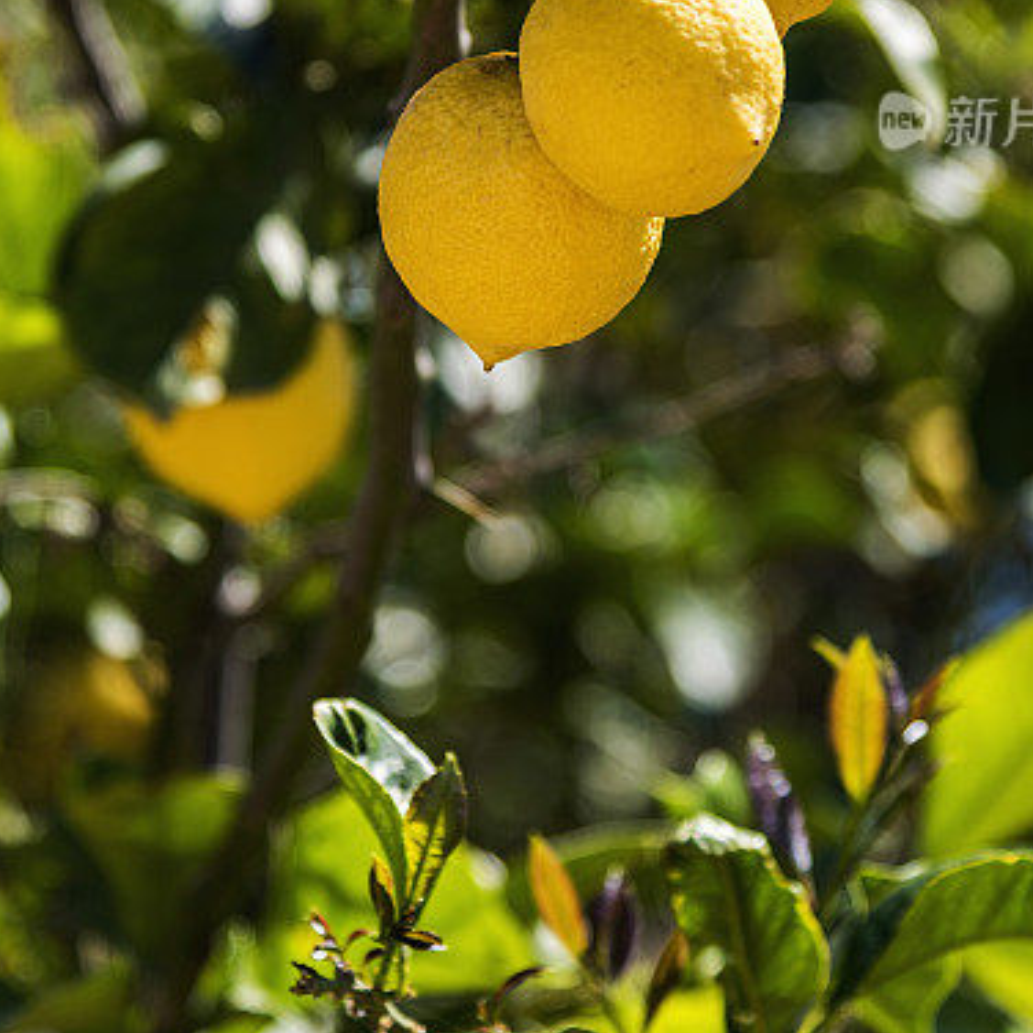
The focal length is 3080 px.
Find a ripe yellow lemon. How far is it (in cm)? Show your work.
Position in the image: (501, 221)
Edges: (413, 100), (583, 333)
Size in the image = √((583 - 413)² + (333 - 100)²) = 288 px
True size ≈ 6.1 cm
Depth = focal length · true size / size in the image = 3080 · 6.1 / 288 = 65.2 cm
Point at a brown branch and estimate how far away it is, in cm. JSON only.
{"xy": [339, 630], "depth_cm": 81.9}
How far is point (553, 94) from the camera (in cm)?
62.3
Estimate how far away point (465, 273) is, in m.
0.64
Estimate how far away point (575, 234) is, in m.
0.65
